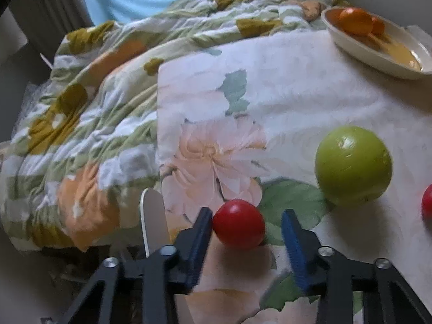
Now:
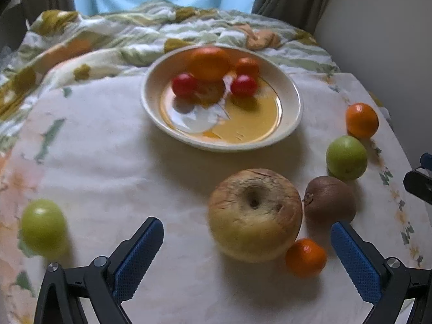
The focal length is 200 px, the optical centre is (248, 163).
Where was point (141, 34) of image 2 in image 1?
[198, 23]
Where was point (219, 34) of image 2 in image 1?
[275, 10]
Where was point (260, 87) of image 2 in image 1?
[388, 39]
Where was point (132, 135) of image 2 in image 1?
[347, 73]
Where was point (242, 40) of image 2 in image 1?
[301, 11]
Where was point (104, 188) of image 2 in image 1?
[362, 116]
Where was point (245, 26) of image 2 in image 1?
[291, 0]
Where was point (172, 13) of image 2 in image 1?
[212, 2]
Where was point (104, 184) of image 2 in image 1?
[359, 112]
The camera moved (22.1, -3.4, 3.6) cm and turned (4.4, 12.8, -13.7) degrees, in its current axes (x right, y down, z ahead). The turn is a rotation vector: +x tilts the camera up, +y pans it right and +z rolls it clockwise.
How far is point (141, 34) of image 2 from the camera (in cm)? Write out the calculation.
Same point in image 1: (198, 23)
Lens distortion: too large to triangulate
Estimated depth ≈ 57.5 cm
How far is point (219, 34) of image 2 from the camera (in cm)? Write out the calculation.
Same point in image 1: (275, 10)
Lens distortion: too large to triangulate
Estimated depth ≈ 70.3 cm
